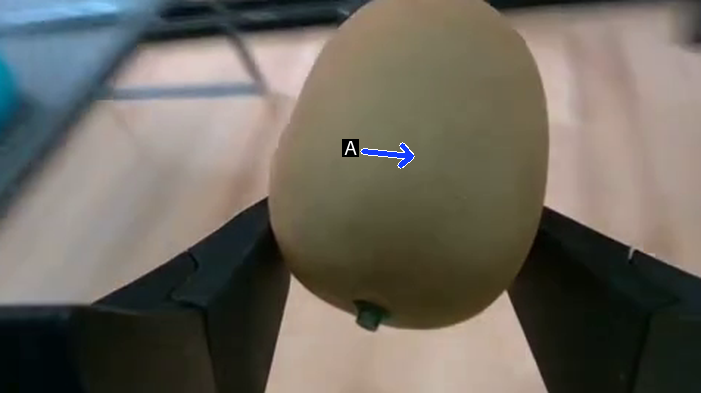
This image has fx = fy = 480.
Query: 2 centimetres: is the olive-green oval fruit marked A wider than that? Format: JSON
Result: {"answer": true}
